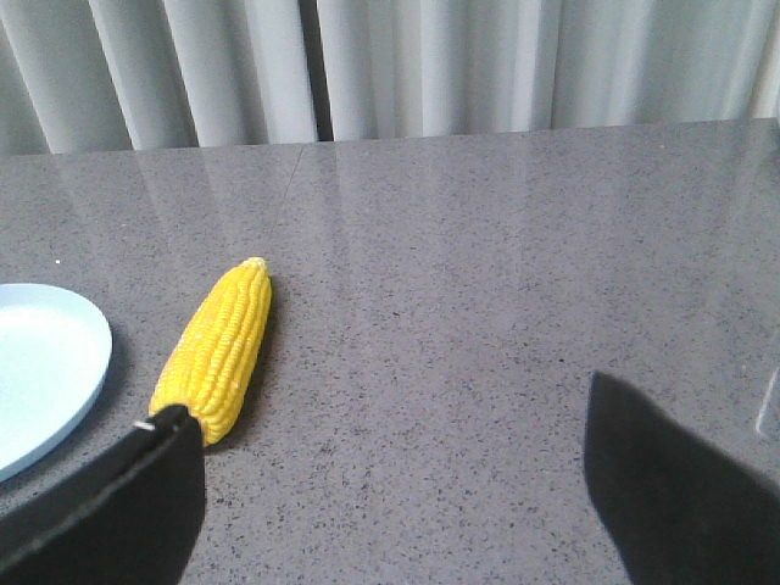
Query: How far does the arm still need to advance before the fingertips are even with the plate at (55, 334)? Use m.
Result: Around 0.309 m
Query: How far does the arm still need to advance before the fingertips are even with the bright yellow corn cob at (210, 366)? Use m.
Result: Around 0.218 m
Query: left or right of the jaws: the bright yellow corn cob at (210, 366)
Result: Left
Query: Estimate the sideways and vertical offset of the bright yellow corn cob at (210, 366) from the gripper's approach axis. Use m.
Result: 0.109 m to the left, then 0.104 m down
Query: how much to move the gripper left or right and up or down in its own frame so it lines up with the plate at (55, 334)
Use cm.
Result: 25.2 cm to the left, then 12.7 cm down
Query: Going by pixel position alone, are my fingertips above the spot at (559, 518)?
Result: Yes
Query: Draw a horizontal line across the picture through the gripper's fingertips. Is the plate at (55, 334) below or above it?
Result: Above
